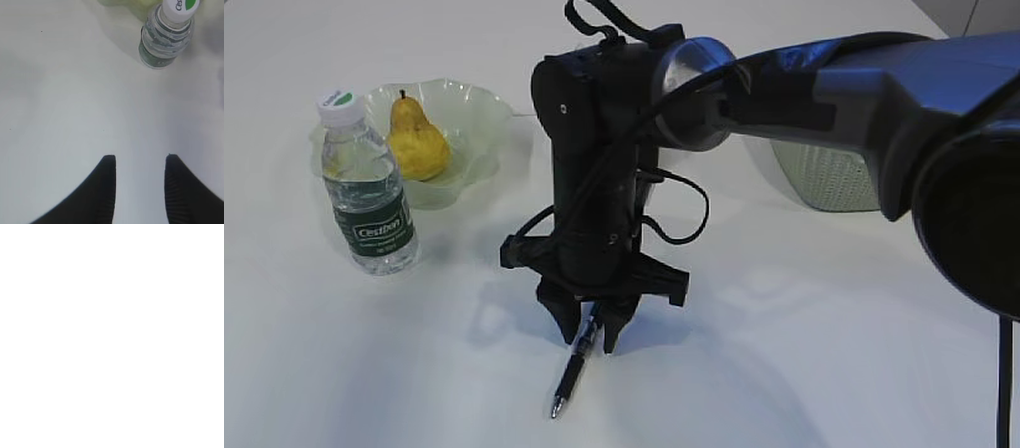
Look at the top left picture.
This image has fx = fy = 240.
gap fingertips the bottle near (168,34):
18.4 centimetres.
